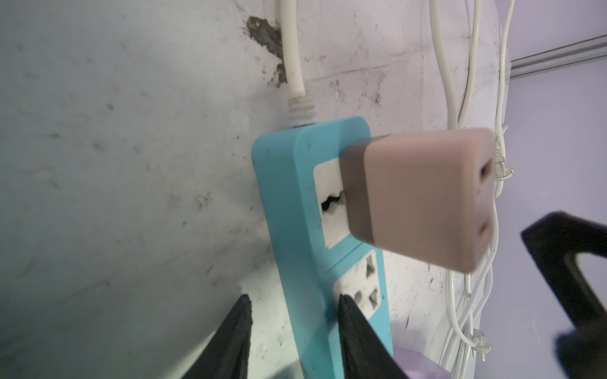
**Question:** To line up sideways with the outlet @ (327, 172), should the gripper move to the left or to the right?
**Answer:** right

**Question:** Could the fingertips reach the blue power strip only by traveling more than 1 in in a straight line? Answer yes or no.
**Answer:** yes

